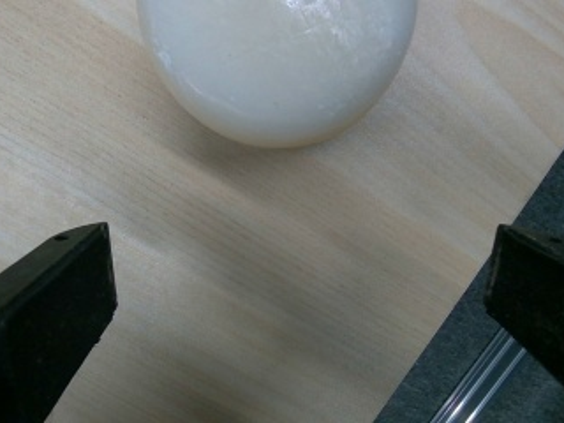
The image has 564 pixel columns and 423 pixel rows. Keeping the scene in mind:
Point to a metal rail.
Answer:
[510,362]

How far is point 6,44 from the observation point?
0.109 meters

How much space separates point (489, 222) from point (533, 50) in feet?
0.191

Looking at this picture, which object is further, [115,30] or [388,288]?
[388,288]

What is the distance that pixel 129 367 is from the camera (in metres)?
0.131

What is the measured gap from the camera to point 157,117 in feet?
0.386

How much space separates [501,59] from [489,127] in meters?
0.022

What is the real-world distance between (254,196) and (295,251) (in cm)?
2.3

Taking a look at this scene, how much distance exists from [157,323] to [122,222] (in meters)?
0.037

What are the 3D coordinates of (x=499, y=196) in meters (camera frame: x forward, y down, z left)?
(0.136, -0.005, -0.075)

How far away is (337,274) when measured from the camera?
0.134 m

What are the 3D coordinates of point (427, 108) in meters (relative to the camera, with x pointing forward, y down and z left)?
(0.127, -0.034, -0.047)

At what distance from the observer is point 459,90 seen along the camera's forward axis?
0.127 metres

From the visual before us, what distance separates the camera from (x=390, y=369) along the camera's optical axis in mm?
143

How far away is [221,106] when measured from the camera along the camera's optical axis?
0.086m

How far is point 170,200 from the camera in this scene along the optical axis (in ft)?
0.403
